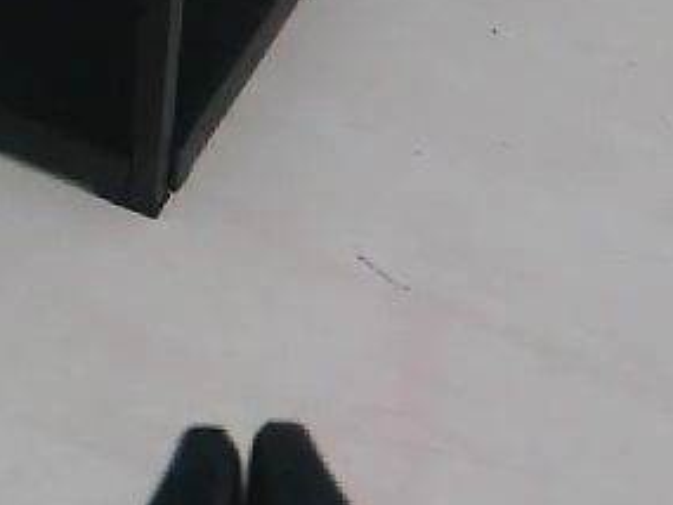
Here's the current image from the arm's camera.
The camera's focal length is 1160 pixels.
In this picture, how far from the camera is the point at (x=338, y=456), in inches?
The point at (x=338, y=456) appears at a camera distance of 15 in.

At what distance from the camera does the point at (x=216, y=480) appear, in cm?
Measured from the camera, the point at (x=216, y=480) is 10 cm away.

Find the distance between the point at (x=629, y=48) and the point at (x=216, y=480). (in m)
The point at (x=629, y=48) and the point at (x=216, y=480) are 0.46 m apart.

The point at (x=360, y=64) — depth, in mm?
Along the camera's viewing axis, the point at (x=360, y=64) is 489 mm out.

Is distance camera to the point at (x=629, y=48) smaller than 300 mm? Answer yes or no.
No

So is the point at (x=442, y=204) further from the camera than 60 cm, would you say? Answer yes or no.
No

